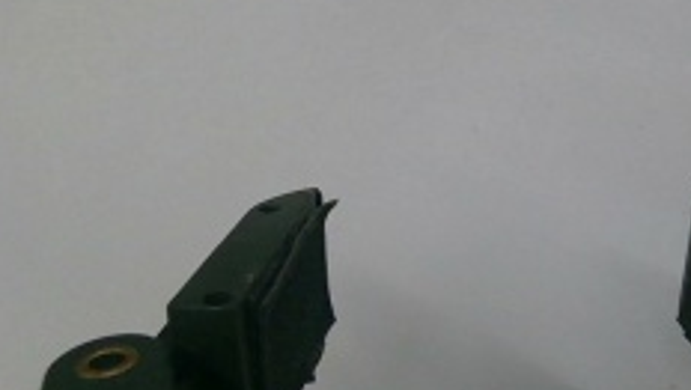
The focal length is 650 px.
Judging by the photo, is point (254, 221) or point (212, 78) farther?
point (212, 78)

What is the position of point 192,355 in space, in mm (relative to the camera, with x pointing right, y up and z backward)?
(-16, -17, -73)

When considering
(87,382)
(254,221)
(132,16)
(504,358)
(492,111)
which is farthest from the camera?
(132,16)

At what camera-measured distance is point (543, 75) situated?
182 mm

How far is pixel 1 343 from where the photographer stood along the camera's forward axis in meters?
0.16

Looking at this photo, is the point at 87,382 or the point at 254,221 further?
the point at 254,221

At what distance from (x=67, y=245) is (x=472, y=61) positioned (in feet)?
0.40

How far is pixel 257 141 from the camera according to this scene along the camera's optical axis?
0.19 metres

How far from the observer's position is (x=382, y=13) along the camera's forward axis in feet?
0.74

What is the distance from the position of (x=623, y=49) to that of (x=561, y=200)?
6.5cm

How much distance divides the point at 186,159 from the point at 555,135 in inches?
4.01

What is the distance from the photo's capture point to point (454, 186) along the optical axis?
6.27 inches

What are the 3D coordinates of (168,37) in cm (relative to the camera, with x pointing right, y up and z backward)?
(-6.0, 5.5, -24.1)

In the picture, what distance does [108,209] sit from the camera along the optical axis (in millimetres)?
183

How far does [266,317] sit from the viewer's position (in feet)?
0.24

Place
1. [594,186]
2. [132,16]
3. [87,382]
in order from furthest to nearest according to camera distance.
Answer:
[132,16] > [594,186] > [87,382]

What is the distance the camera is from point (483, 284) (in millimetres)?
137

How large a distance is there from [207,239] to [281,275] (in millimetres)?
89

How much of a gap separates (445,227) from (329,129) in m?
0.05

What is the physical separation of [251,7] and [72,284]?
0.12 m

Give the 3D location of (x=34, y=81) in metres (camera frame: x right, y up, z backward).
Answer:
(-0.102, 0.038, -0.238)

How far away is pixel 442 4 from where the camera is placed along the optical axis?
221mm
